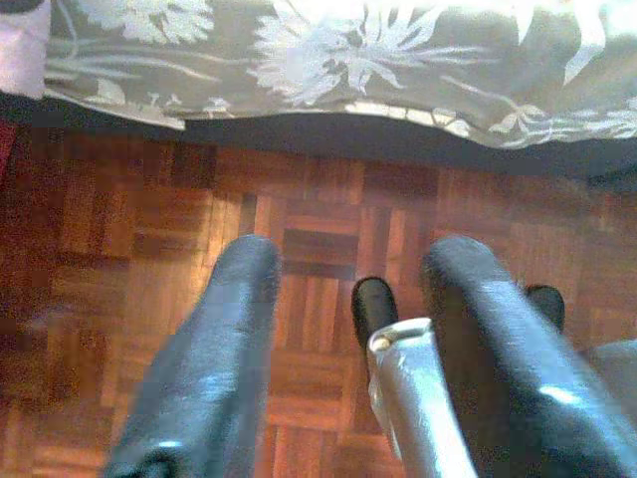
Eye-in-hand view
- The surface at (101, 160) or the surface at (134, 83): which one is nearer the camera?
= surface at (134, 83)
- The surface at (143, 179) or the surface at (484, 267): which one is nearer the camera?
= surface at (484, 267)
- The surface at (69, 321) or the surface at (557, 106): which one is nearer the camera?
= surface at (557, 106)
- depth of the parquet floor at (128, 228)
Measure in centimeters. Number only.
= 66.3
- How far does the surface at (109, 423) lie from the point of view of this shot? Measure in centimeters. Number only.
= 66.1
